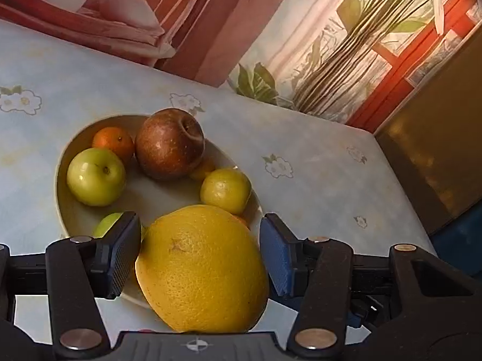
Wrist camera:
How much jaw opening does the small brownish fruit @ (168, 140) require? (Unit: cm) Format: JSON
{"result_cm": 6.2}
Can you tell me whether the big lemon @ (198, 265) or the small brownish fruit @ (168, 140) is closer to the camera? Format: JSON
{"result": "big lemon"}
